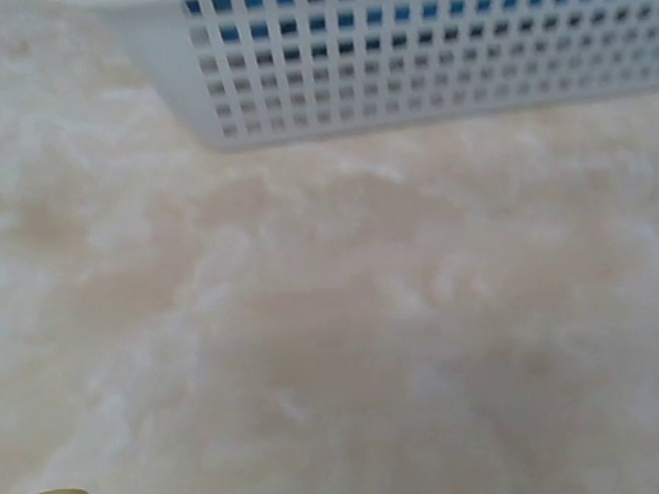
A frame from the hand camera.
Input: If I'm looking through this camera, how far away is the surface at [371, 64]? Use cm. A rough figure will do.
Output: 26 cm
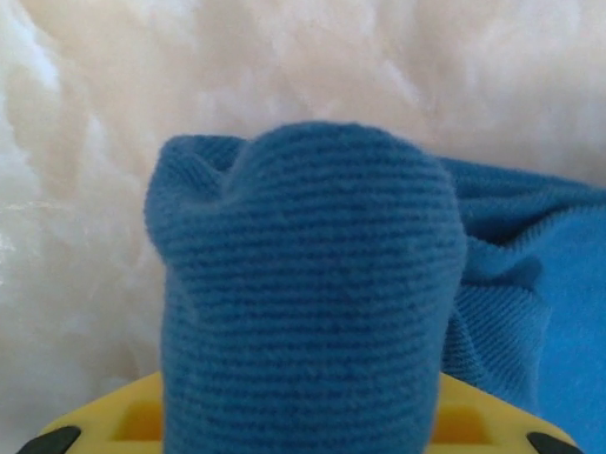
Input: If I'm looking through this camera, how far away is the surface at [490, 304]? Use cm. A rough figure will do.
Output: 13 cm
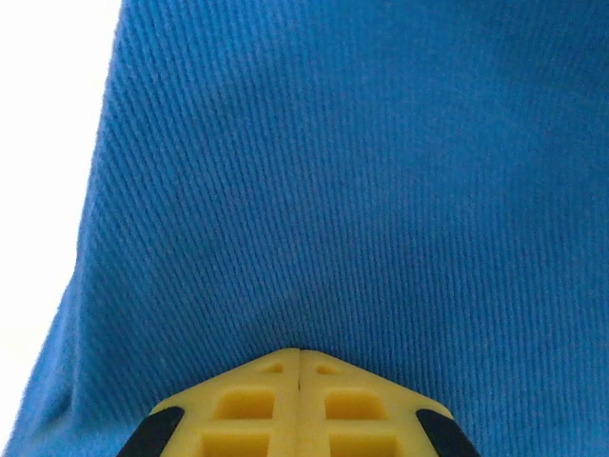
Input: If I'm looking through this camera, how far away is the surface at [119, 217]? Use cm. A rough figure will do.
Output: 7 cm
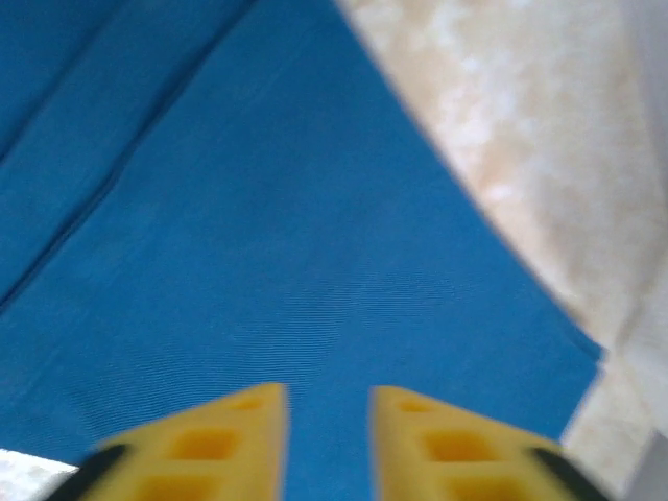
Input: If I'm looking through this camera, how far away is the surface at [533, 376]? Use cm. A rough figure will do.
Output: 40 cm
